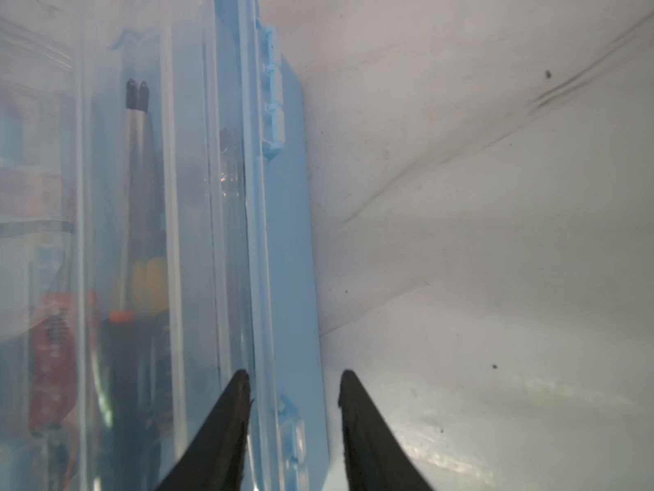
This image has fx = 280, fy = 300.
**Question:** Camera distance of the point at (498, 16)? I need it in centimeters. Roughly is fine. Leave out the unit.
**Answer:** 14

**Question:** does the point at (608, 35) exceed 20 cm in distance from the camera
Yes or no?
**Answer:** no

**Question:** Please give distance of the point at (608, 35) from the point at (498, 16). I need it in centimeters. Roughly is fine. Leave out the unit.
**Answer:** 4

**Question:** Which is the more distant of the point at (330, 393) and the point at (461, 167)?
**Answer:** point at (330, 393)

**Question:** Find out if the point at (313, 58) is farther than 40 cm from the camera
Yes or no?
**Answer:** no

